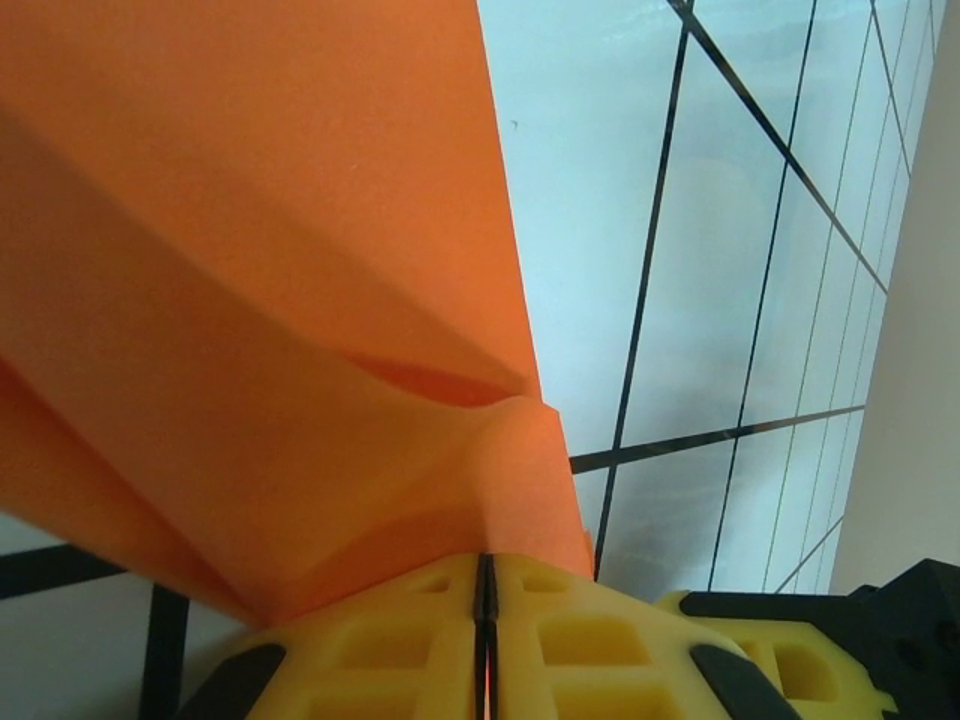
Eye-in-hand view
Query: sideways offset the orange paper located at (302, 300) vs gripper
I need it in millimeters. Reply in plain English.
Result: Lining my fingers up with the orange paper located at (302, 300) takes a sideways move of 21 millimeters left.
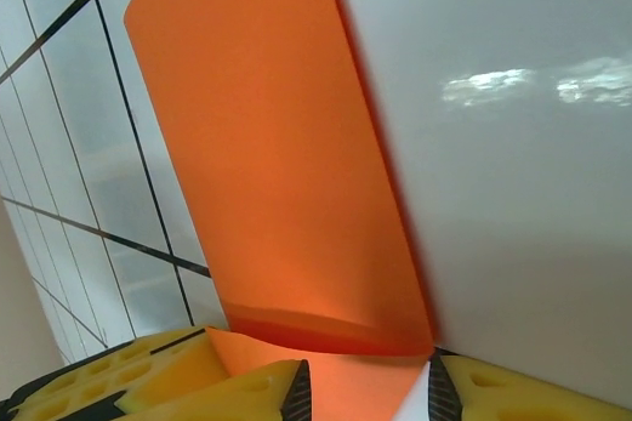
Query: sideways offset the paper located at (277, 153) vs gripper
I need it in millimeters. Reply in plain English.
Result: Lining my fingers up with the paper located at (277, 153) takes a sideways move of 21 millimeters left.
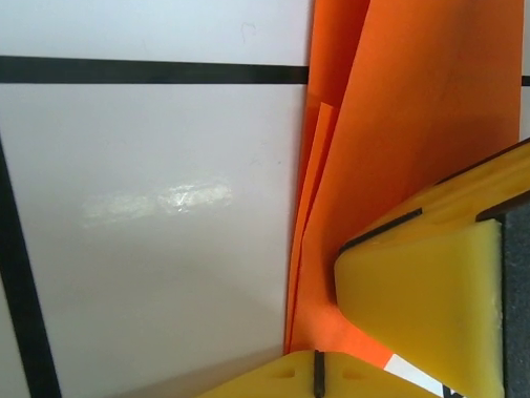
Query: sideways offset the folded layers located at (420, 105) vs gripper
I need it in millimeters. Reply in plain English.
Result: Lining my fingers up with the folded layers located at (420, 105) takes a sideways move of 29 millimeters right.
